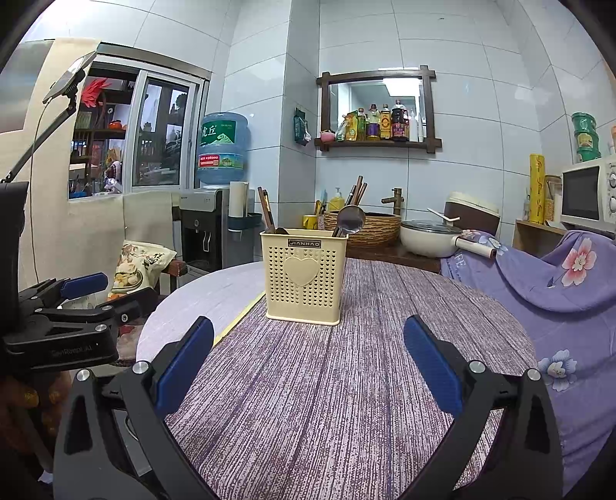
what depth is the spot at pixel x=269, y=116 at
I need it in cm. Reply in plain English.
Looking through the camera, the spot at pixel x=269, y=116 is about 112.8 centimetres away.
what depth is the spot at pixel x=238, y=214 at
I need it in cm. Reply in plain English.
Looking through the camera, the spot at pixel x=238, y=214 is about 106.2 centimetres away.
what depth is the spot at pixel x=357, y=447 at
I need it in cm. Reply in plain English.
Looking through the camera, the spot at pixel x=357, y=447 is about 15.9 centimetres away.
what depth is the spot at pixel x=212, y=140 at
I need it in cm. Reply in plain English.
Looking through the camera, the spot at pixel x=212, y=140 is about 102.9 centimetres away.
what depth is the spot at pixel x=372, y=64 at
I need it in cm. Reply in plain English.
Looking through the camera, the spot at pixel x=372, y=64 is about 115.5 centimetres away.
